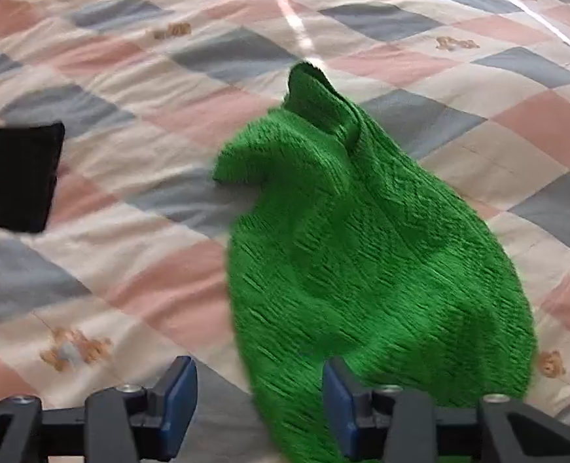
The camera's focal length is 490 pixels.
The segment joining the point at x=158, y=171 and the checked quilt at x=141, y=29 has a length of 31.4 cm.
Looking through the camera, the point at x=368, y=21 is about 79.9 cm away.
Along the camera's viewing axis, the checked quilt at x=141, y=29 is 74.2 cm out.
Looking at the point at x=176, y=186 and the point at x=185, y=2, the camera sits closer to the point at x=176, y=186.
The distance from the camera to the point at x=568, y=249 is 55.3 cm.
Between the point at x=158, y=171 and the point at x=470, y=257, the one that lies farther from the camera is the point at x=158, y=171.
